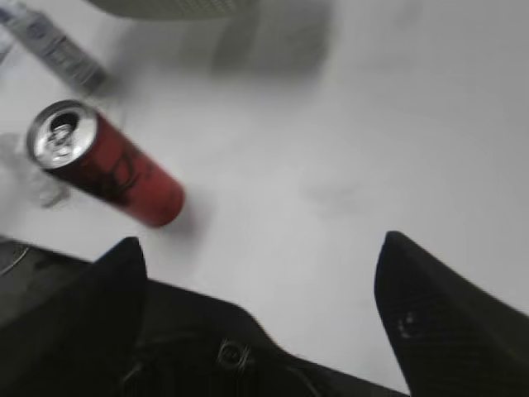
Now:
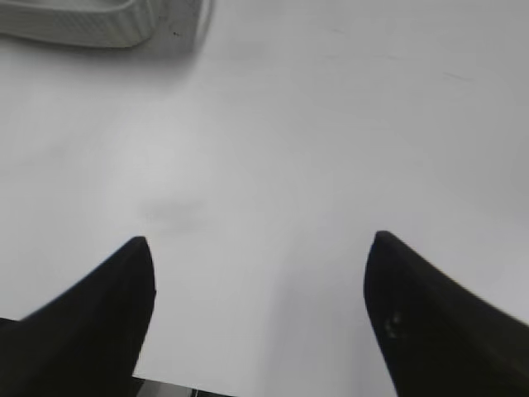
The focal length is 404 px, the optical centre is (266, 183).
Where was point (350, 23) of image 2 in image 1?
[512, 17]
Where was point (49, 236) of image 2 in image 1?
[224, 218]
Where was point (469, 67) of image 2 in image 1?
out of view
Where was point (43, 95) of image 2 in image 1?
[225, 106]
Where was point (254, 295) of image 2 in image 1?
hidden
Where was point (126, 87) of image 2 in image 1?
[293, 93]
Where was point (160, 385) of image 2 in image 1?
[326, 369]
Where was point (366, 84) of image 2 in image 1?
out of view
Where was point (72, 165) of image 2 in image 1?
[246, 159]
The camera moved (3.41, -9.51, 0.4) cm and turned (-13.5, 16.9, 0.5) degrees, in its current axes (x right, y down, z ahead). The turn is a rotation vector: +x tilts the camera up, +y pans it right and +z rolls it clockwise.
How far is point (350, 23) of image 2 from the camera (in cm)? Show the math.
Match in image 1: (512, 17)
Lens distortion: small
Corrected for the turn = (512, 17) rotated by (13.5, -16.9, -0.5) degrees = (388, -79)
Disparity in y = -79 - 23 = -102 px
Pixels from centre = -79 - 183 = -262 px
Depth = (focal length * move down - pixels from centre * move ahead) / disparity = (404 * (-9.51) - (-262) * 0.4) / (-102) = (-3842.04 - (-104.8)) / (-102) = -3737.24 / (-102) = 36.6 cm
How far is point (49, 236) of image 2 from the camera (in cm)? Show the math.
Match in image 1: (224, 218)
Lens distortion: small
Corrected for the turn = (224, 218) rotated by (13.5, -16.9, -0.5) degrees = (94, 121)
Disparity in y = 121 - 236 = -115 px
Pixels from centre = 121 - 183 = -62 px
Depth = (focal length * move down - pixels from centre * move ahead) / disparity = (404 * (-9.51) - (-62) * 0.4) / (-115) = (-3842.04 - (-24.8)) / (-115) = -3817.24 / (-115) = 33.2 cm
